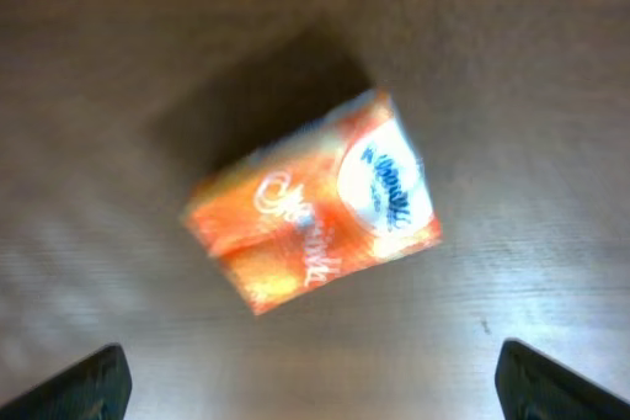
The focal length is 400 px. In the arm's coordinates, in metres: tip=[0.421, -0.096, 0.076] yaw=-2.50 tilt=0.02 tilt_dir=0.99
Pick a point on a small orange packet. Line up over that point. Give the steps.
Small orange packet: at (313, 213)
Going straight down, the gripper lands at: (316, 257)
Gap right in the image ~ -0.002 m
Gap up in the image ~ 0.016 m
Image right, in the arm's axes = (cos(yaw), sin(yaw)) = (cos(-2.50), sin(-2.50)) = (-0.801, -0.598)
Image up, in the arm's axes = (-sin(yaw), cos(yaw)) = (0.598, -0.801)
Move = gap right * image right + gap up * image up = -0.002 * (-0.801, -0.598) + 0.016 * (0.598, -0.801) = (0.011, -0.012) m
Target = tip + move = (0.421, -0.096) + (0.011, -0.012) = (0.432, -0.108) m
Distance to move = sqrt(0.011**2 + (-0.012)**2) = 0.016 m
Lined up before moving (within 0.02 m)? 0.016 < 0.02, so yes
